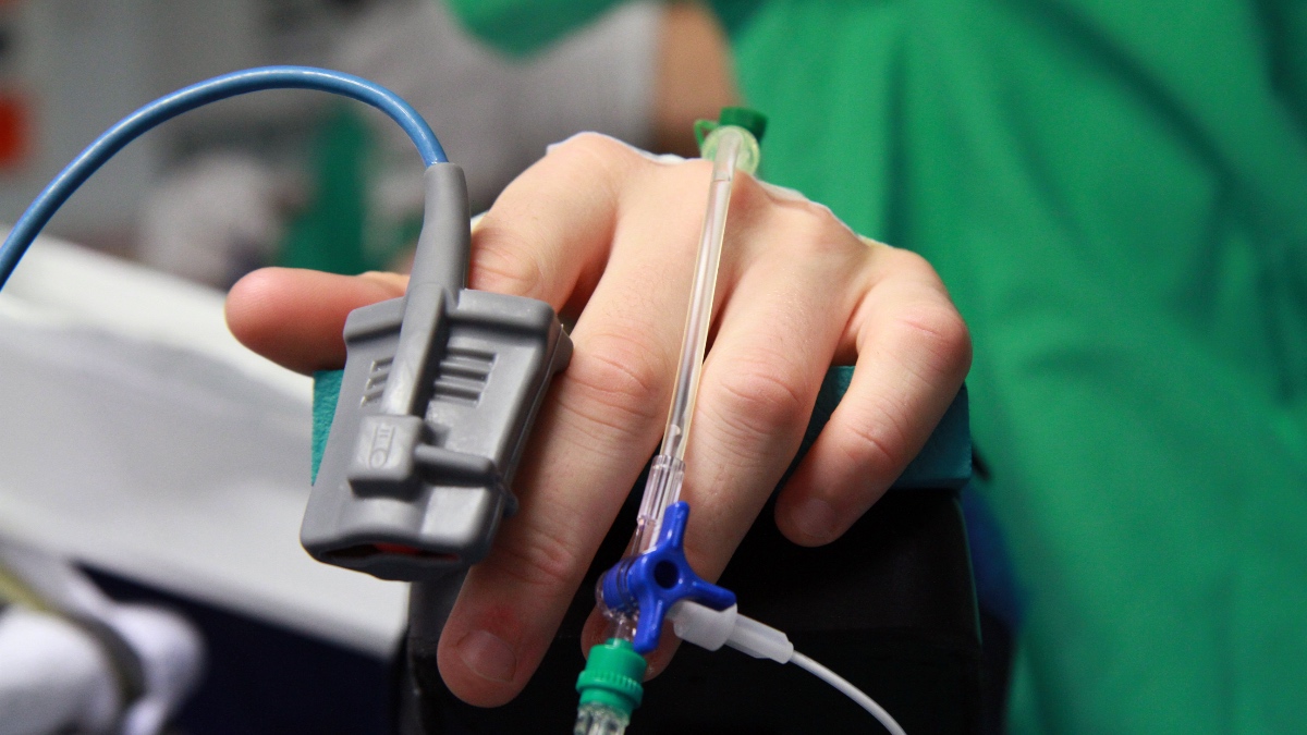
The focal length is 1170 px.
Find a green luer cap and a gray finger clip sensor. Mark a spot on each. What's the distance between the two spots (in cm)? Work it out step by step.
Green luer cap: pixel (613, 676), depth ≈ 17.0 cm
Gray finger clip sensor: pixel (430, 411), depth ≈ 18.0 cm
Offset across the image ≈ 4.8 cm
Depth offset = 18.0 - 17.0 = 1.0 cm
Straight-line distance = sqrt(offset across the image^2 + depth offset^2) = sqrt(4.8^2 + 1.0^2) = 4.9 cm
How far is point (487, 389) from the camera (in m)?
0.181
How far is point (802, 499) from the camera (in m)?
0.203
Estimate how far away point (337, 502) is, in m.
0.174
